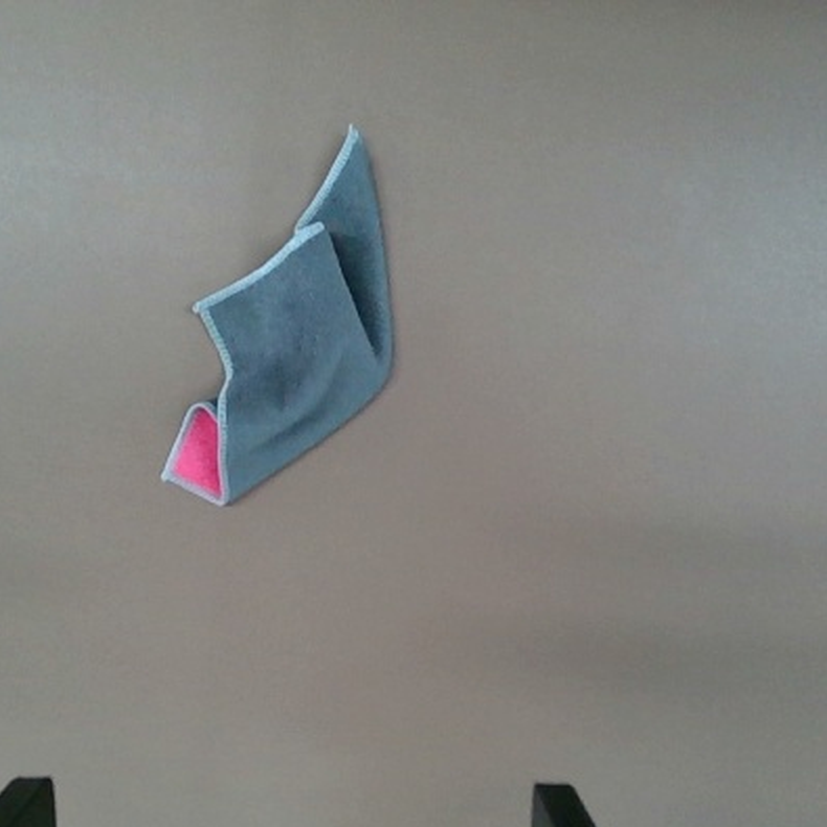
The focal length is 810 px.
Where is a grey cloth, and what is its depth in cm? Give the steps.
Pixel: (300, 329)
Opposite edges: (172, 480), (381, 240)
Size in pixels = sqrt((381 - 172)^2 + (480 - 240)^2) = 318 px
Physical size ≈ 22.5 cm
Distance from the camera = focal length * physical size / size in pixels = 810 * 22.5 / 318 = 57.3 cm
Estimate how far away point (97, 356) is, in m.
0.574
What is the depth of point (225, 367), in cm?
56.9
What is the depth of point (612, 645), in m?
0.615
